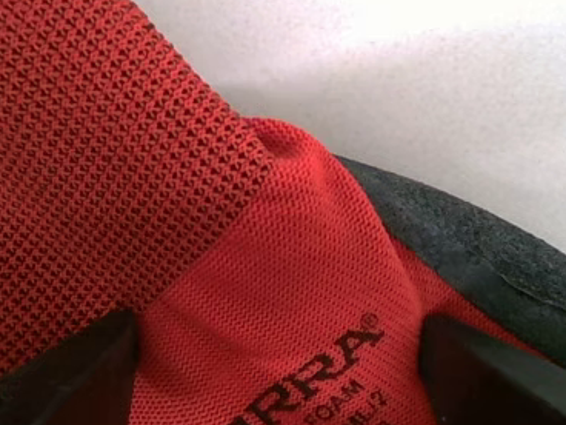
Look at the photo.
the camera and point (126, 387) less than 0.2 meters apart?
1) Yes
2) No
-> 1
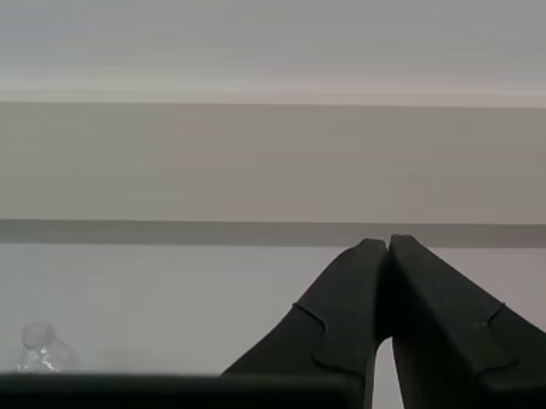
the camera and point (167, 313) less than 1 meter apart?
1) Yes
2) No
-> 1
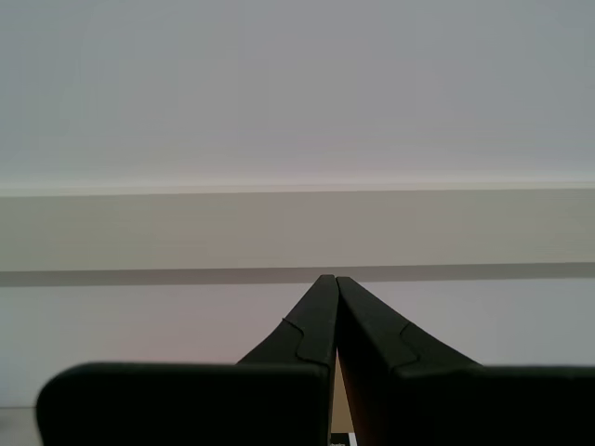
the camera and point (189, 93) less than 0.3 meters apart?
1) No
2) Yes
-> 1
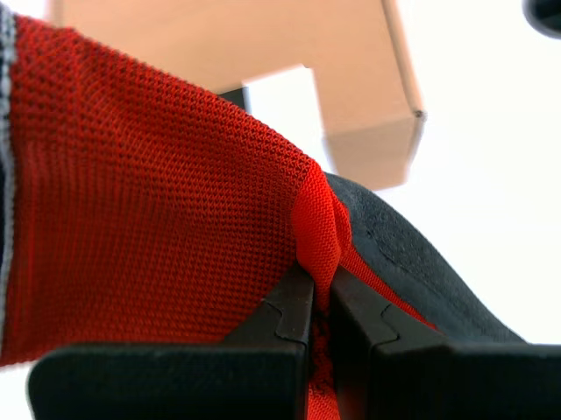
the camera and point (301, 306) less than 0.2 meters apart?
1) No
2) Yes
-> 2
